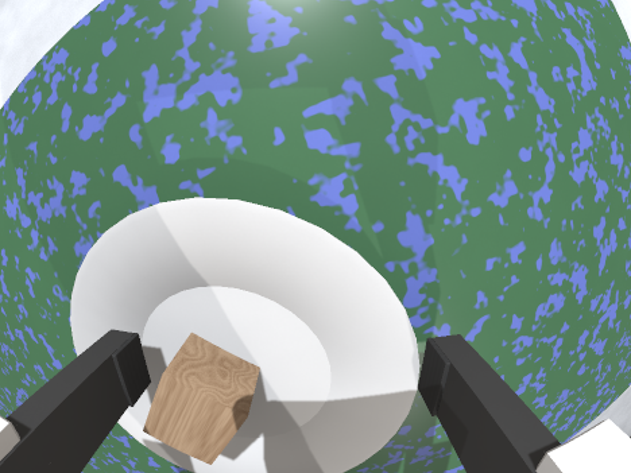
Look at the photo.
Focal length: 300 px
**What distance separates the plate at (x=264, y=318) from the camera? Answer in a sentence.**
The estimated depth of the plate at (x=264, y=318) from the camera is 10.2cm.

**How far away does the spot at (x=97, y=192) sit from the point where this was shot? Tell me briefly.**
The spot at (x=97, y=192) is at a depth of 9.4cm.

**Find the real distance, not the image one, between the block at (x=201, y=399) and the plate at (x=264, y=318). Answer in a sentence.**
The actual distance between the block at (x=201, y=399) and the plate at (x=264, y=318) is close to 3.6cm.

**What's the depth to the spot at (x=185, y=81)? Answer in a sentence.**
The spot at (x=185, y=81) has a depth from the camera of 8.7cm.

**The block at (x=201, y=399) or the spot at (x=14, y=290): which one is nearer the camera? Answer in a sentence.**
Comparing the block at (x=201, y=399) and the spot at (x=14, y=290), the smaller distance from the camera belongs to the block at (x=201, y=399).

